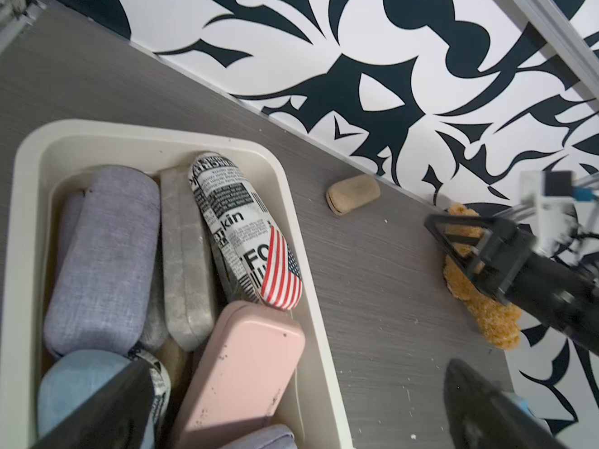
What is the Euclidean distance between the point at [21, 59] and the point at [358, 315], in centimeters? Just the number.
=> 62.9
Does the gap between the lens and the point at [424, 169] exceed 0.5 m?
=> yes
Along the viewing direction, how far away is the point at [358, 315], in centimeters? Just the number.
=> 56.3
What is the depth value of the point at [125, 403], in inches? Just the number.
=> 3.3
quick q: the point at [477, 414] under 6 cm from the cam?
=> no
